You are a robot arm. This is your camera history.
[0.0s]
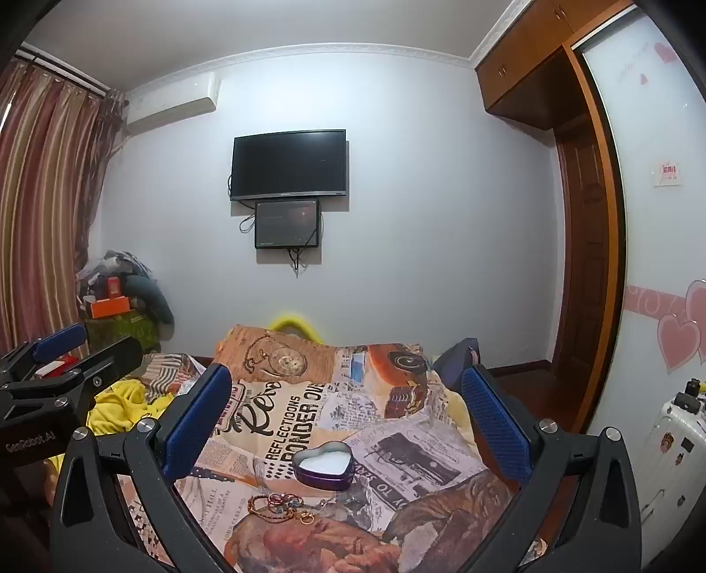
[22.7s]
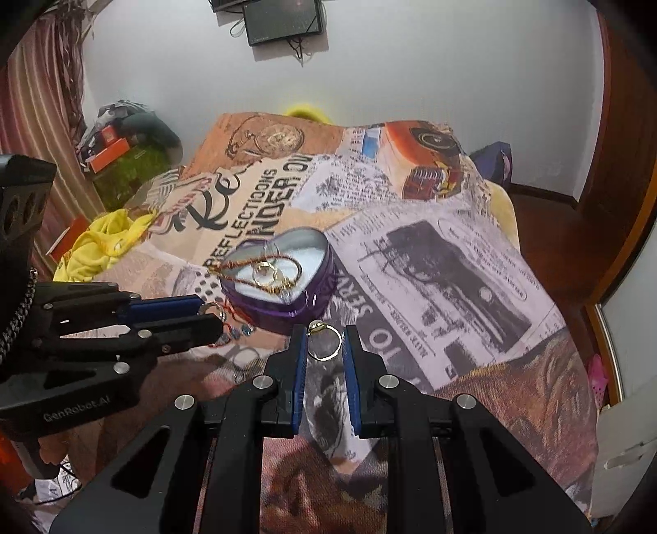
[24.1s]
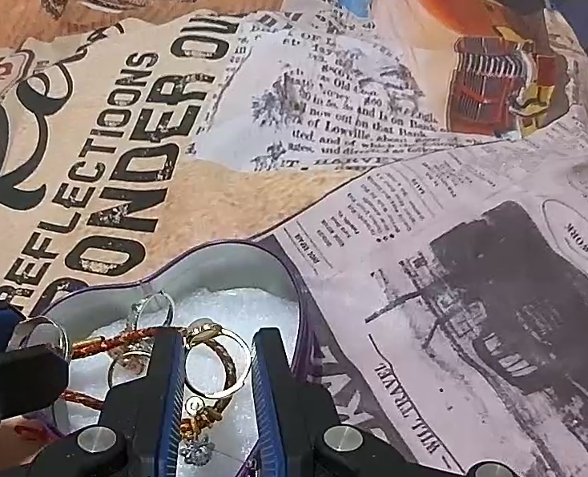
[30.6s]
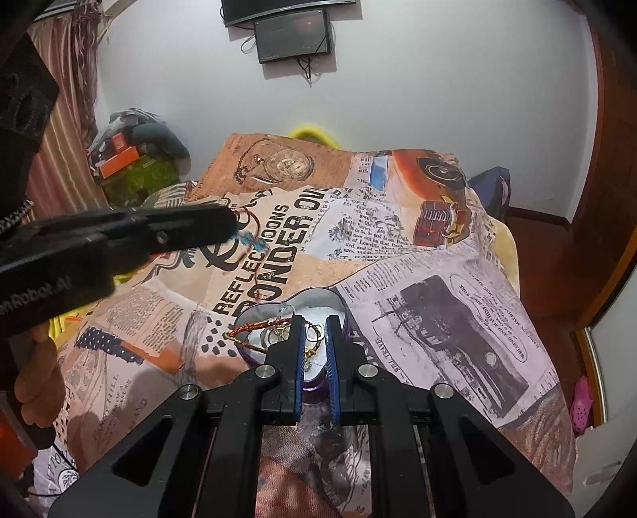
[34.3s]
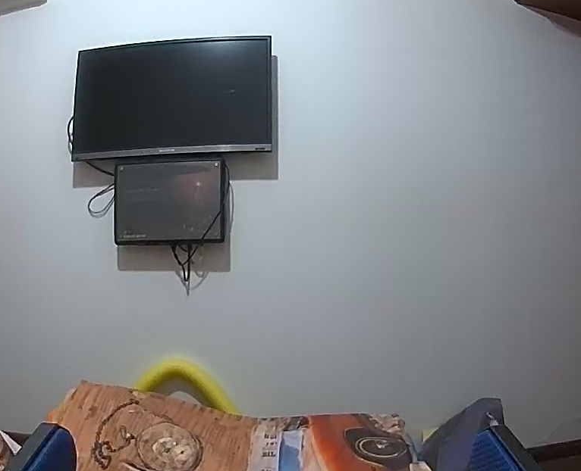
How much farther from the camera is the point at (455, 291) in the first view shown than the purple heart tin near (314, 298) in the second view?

5.0 feet

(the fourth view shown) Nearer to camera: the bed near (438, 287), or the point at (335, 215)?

the bed near (438, 287)

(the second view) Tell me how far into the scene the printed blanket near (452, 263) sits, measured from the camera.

approximately 0.7 feet

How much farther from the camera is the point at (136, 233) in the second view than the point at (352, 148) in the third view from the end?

0.7 feet

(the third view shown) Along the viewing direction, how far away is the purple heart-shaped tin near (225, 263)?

approximately 0.6 feet

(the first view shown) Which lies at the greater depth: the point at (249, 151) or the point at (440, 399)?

the point at (249, 151)

